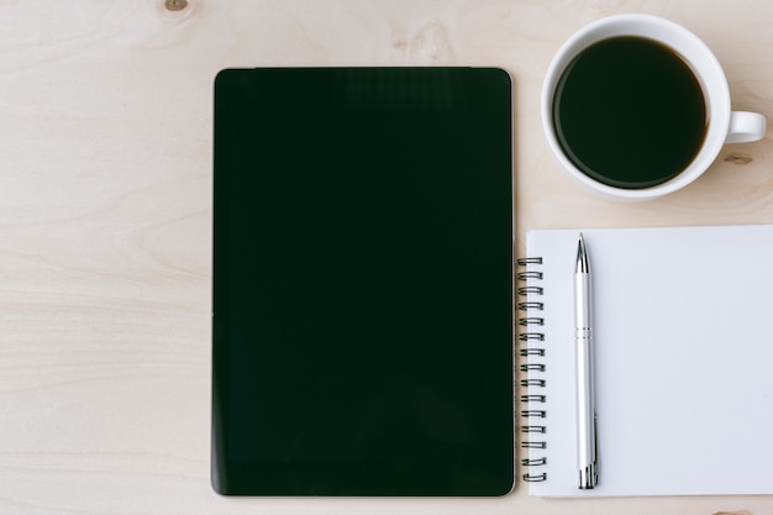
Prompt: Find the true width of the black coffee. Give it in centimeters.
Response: 8.4

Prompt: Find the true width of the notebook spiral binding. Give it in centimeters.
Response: 1.3

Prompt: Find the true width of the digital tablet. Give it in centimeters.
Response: 16.6

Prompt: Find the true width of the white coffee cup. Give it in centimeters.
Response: 9.7

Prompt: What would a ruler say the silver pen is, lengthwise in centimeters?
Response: 13.9

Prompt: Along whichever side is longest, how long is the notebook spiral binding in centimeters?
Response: 12.4

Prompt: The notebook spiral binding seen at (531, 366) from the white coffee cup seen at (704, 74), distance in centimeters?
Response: 18.5

